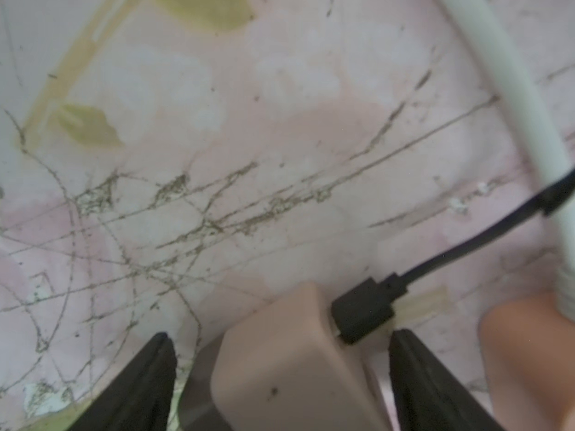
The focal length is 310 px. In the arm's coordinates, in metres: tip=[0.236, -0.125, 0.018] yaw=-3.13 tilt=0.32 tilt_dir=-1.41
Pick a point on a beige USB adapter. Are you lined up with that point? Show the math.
Beige USB adapter: pixel (291, 382)
Going straight down, the gripper lands at: (282, 348)
Gap right in the picture ≈ 0.003 m
Gap up in the picture ≈ 0.004 m
Picture right, in the arm's axes = (cos(yaw), sin(yaw)) = (cos(-3.13), sin(-3.13)) = (-1.000, -0.012)
Picture up, in the arm's axes = (-sin(yaw), cos(yaw)) = (0.012, -1.000)
Move = gap right * picture right + gap up * picture up = 0.003 * (-1.000, -0.012) + 0.004 * (0.012, -1.000) = (-0.003, -0.004) m
New position = tip + move = (0.236, -0.125) + (-0.003, -0.004) = (0.233, -0.129) m
Distance to move = sqrt((-0.003)^2 + (-0.004)^2) = 0.005 m
Lined up (within 0.02 m)? 0.005 < 0.02, so yes
